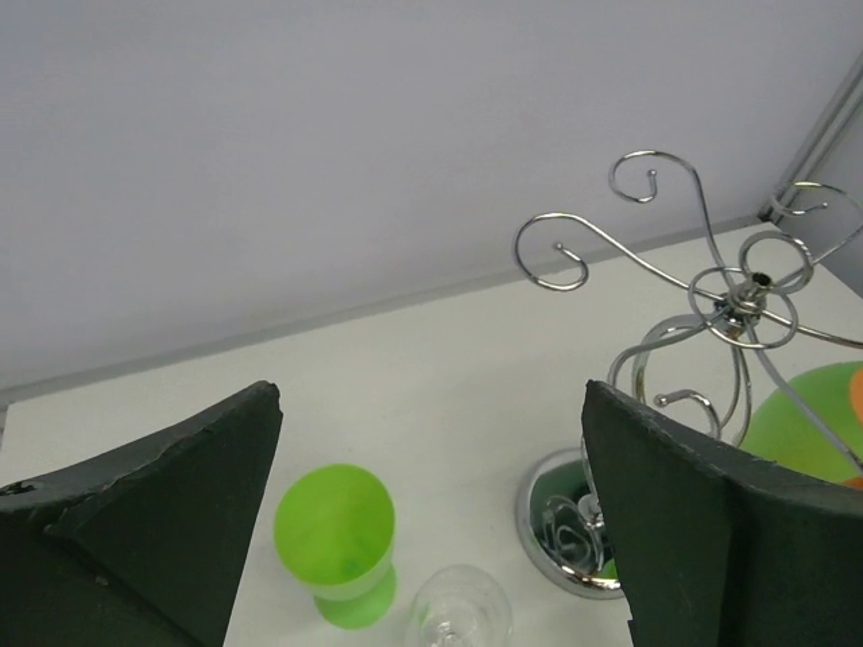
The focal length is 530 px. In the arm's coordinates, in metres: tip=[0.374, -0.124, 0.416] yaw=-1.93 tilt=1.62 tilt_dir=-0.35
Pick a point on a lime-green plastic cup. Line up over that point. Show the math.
Lime-green plastic cup: pixel (337, 512)
Spot straight below the gripper: (413, 609)
Error right in the image ≈ -0.062 m
Error up in the image ≈ 0.085 m
Image right, in the arm's axes = (cos(yaw), sin(yaw)) = (cos(-1.93), sin(-1.93)) = (-0.352, -0.936)
Image up, in the arm's axes = (-sin(yaw), cos(yaw)) = (0.936, -0.352)
Move = error right × image right + error up × image up = -0.062 × (-0.352, -0.936) + 0.085 × (0.936, -0.352) = (0.101, 0.028) m
Goal = tip + move = (0.374, -0.124) + (0.101, 0.028) = (0.475, -0.096) m
Distance to move = √(0.101² + 0.028²) = 0.105 m
Lined up before the move (within 0.02 m)? 0.105 ≥ 0.02, so no
